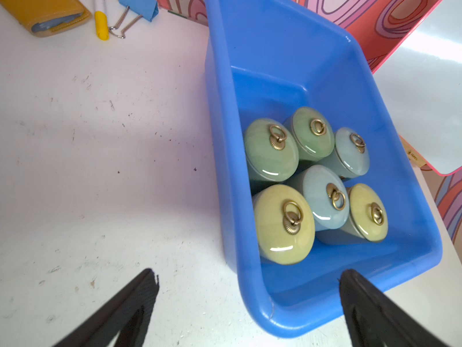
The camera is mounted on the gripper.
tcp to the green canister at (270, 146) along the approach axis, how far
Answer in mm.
~152 millimetres.
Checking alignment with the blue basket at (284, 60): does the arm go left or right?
Right.
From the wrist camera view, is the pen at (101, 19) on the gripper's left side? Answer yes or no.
Yes.
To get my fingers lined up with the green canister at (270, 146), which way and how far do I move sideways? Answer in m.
Right by 0.027 metres.
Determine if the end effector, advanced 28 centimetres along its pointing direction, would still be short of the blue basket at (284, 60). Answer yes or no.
Yes.
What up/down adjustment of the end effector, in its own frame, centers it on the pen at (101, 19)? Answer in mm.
Up by 143 millimetres.
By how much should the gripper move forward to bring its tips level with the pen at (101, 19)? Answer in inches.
~10.8 inches.
